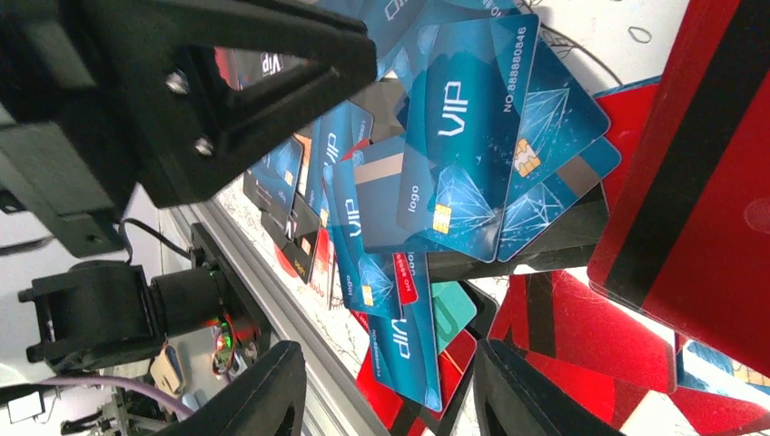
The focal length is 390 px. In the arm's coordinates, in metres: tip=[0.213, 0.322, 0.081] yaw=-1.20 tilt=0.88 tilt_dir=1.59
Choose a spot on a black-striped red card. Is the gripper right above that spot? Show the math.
Black-striped red card: at (707, 183)
Going straight down, the gripper lands at: (539, 293)
Offset right in the picture ~ 0.045 m
Offset up in the picture ~ 0.041 m
Picture right, in the arm's axes = (cos(yaw), sin(yaw)) = (cos(-1.20), sin(-1.20)) = (0.362, -0.932)
Picture up, in the arm's axes = (-sin(yaw), cos(yaw)) = (0.932, 0.362)
Move = offset right * picture right + offset up * picture up = 0.045 * (0.362, -0.932) + 0.041 * (0.932, 0.362) = (0.055, -0.027) m
Goal = tip + move = (0.213, 0.322) + (0.055, -0.027) = (0.268, 0.295) m
Length of the move = sqrt(0.055**2 + (-0.027)**2) = 0.061 m
Lined up (within 0.02 m)? 0.061 >= 0.02, so no
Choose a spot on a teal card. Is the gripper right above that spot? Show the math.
Teal card: at (449, 314)
Going straight down, the gripper lands at: (539, 293)
Offset right in the picture ~ -0.042 m
Offset up in the picture ~ -0.022 m
Picture right, in the arm's axes = (cos(yaw), sin(yaw)) = (cos(-1.20), sin(-1.20)) = (0.362, -0.932)
Picture up, in the arm's axes = (-sin(yaw), cos(yaw)) = (0.932, 0.362)
Move = offset right * picture right + offset up * picture up = -0.042 * (0.362, -0.932) + (-0.022) * (0.932, 0.362) = (-0.036, 0.031) m
Goal = tip + move = (0.213, 0.322) + (-0.036, 0.031) = (0.177, 0.353) m
Length of the move = sqrt((-0.036)**2 + 0.031**2) = 0.048 m
Lined up (within 0.02 m)? 0.048 >= 0.02, so no
